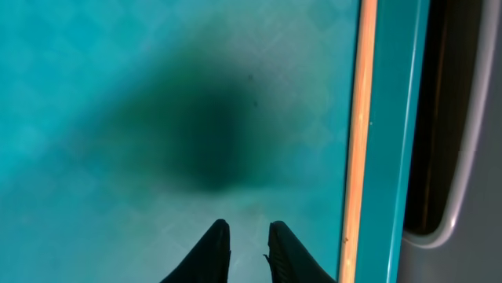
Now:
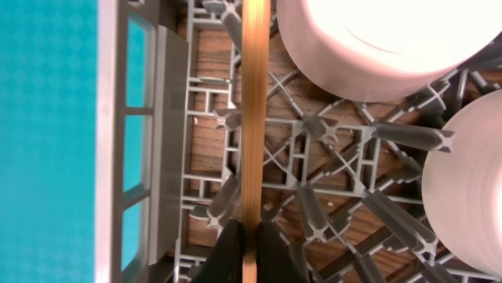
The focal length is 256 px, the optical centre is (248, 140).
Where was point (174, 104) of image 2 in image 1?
out of view
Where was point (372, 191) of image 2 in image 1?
out of view
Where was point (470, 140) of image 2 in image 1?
out of view
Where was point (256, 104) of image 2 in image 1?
moved
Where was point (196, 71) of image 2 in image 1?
out of view
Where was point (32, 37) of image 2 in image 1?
out of view
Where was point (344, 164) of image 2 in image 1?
out of view
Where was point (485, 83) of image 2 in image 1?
out of view
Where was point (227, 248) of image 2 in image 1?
on the gripper
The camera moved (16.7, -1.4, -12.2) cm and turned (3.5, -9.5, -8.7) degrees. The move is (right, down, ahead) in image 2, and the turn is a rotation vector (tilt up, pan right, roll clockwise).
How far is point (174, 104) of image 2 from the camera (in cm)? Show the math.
Match in image 1: out of view, so can't triangulate
Depth by eye ≈ 18.1 cm
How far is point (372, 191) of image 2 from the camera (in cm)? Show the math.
Match in image 1: out of view, so can't triangulate
Depth by eye ≈ 19.2 cm
